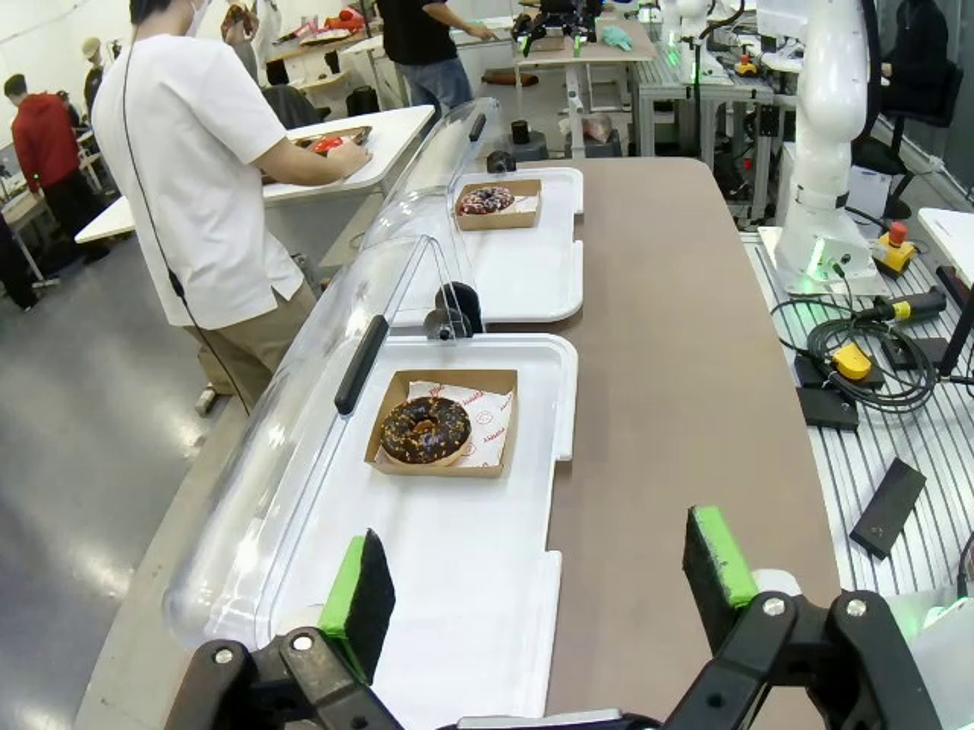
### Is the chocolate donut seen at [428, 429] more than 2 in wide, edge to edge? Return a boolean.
True

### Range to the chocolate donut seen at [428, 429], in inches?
21.8

